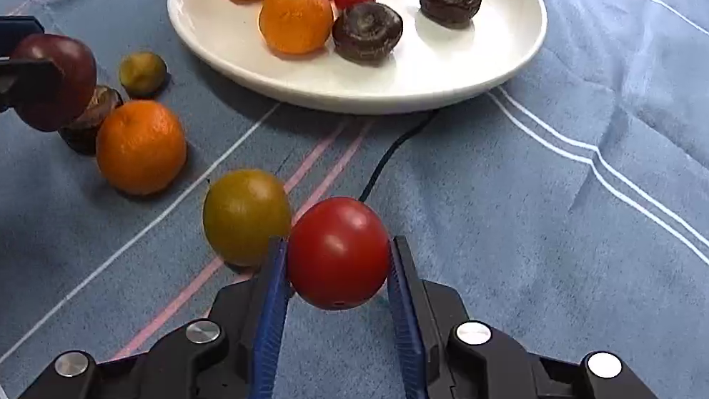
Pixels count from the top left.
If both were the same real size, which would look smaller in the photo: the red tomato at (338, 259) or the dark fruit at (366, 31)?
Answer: the dark fruit
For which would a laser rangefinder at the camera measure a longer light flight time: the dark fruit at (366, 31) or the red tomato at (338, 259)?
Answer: the dark fruit
